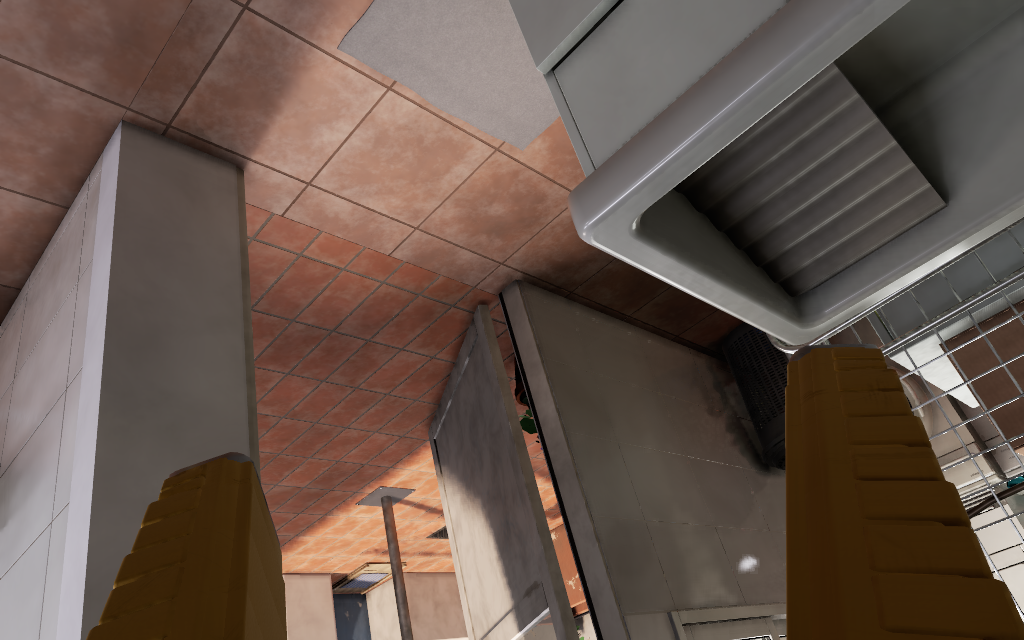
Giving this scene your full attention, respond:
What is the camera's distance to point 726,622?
2.052 meters

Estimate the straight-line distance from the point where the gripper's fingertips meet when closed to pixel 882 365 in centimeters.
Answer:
7.8

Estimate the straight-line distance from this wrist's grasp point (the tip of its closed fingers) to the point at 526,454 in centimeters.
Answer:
193.8

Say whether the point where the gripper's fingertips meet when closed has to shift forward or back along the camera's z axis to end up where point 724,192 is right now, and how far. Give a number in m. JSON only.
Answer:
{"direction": "forward", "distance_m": 0.819}

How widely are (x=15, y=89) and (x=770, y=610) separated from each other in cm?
240.6

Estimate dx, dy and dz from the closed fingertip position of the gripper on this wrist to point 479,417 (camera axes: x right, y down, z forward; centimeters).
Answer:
(-11.3, 29.9, 223.8)

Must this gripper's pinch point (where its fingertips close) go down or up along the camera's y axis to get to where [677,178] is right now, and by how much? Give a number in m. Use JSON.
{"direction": "up", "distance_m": 0.182}

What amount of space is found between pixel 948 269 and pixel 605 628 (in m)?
1.161

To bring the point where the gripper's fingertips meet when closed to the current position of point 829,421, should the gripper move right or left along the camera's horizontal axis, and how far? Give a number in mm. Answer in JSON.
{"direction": "right", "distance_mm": 51}

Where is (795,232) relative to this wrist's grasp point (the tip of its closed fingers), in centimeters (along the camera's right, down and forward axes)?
(41.5, -16.0, 88.0)

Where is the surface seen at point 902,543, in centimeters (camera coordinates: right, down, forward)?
(4.7, 2.7, 8.6)

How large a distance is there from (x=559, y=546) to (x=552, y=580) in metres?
2.939

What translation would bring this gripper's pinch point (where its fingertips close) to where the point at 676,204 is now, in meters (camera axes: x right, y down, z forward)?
(0.218, -0.187, 0.790)

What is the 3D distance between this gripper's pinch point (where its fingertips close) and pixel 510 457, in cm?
198.8

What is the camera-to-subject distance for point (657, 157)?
0.737 meters

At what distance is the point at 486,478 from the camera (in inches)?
92.94

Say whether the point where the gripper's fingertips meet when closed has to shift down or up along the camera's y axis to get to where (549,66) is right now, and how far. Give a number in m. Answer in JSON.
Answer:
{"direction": "up", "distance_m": 0.364}

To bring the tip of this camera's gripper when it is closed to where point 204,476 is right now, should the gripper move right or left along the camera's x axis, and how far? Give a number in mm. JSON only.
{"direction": "left", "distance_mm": 69}

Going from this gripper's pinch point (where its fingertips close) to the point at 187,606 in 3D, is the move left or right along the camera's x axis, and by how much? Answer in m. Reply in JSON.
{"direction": "left", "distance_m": 0.051}

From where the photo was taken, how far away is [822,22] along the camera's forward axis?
0.640 m
